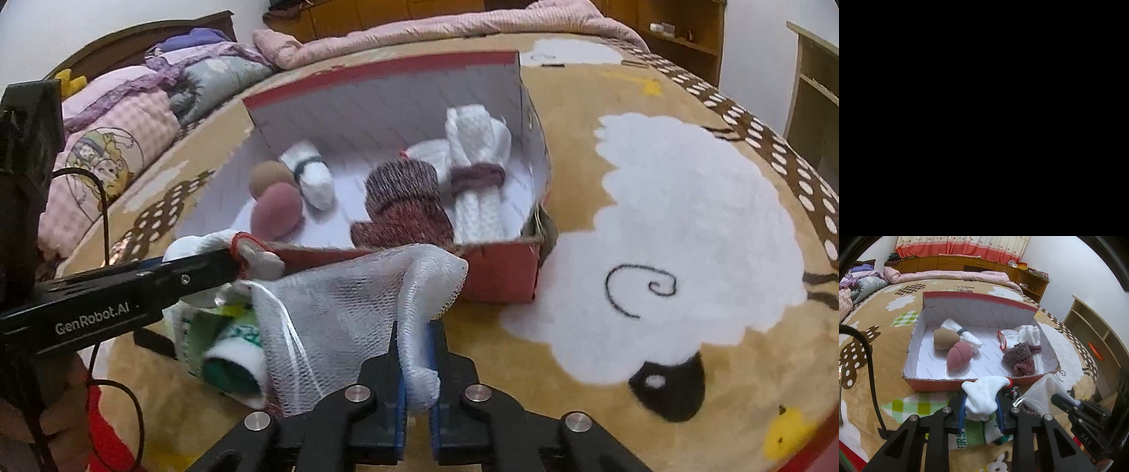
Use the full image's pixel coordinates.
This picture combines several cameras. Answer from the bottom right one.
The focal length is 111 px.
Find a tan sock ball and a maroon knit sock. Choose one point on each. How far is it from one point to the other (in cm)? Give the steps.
Tan sock ball: at (946, 339), depth ≈ 18.2 cm
Maroon knit sock: at (1018, 358), depth ≈ 18.7 cm
Gap in the image plane ≈ 13.0 cm
Depth gap = 18.7 - 18.2 = 0.5 cm
Straight-line distance = sqrt(gap in the image plane^2 + depth gap^2) = sqrt(13.0^2 + 0.5^2) = 13.0 cm
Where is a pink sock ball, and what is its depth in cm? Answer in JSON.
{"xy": [959, 358], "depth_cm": 16.9}
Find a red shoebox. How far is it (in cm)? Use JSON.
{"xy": [940, 384], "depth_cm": 13.4}
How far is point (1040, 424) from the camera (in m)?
0.063
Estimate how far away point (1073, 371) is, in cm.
26.5
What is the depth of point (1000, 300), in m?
0.215
